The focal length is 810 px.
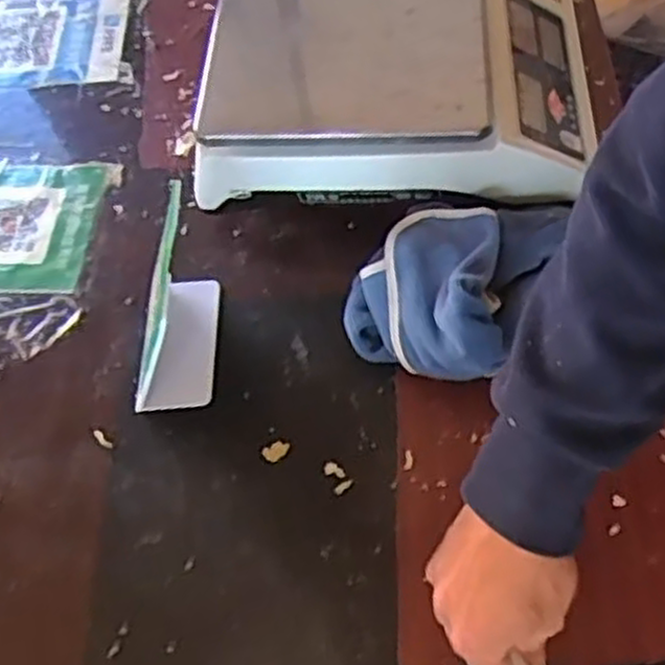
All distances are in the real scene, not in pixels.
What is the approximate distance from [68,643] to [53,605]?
0.086 feet

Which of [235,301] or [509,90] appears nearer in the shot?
[509,90]

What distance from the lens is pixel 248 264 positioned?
2.348 feet

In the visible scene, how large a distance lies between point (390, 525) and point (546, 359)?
0.759ft

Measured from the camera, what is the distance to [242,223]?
2.371 ft

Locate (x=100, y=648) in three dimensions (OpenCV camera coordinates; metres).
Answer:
(-0.146, 0.203, 0.593)

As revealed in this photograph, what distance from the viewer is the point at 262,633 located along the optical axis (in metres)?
0.580

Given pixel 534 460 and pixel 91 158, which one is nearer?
pixel 534 460

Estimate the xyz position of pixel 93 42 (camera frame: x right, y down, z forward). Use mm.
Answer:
(-239, -298, 843)

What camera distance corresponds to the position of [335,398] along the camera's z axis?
25.66 inches

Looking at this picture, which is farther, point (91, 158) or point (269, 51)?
point (91, 158)

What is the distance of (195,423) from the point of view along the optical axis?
0.655 meters

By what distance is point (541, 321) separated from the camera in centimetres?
42.8

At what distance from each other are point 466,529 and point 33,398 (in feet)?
1.220

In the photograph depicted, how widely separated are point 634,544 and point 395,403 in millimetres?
202

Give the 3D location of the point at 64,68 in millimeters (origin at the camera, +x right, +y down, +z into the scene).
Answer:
(-262, -265, 830)

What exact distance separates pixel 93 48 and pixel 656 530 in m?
0.691

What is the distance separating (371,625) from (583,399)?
0.846 feet

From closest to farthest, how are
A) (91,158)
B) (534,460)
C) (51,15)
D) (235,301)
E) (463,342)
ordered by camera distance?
(534,460), (463,342), (235,301), (91,158), (51,15)

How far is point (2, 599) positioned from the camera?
1.999ft

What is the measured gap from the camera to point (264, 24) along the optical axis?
66.2cm

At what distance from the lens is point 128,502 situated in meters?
0.634

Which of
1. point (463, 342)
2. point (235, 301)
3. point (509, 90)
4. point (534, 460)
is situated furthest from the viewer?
point (235, 301)
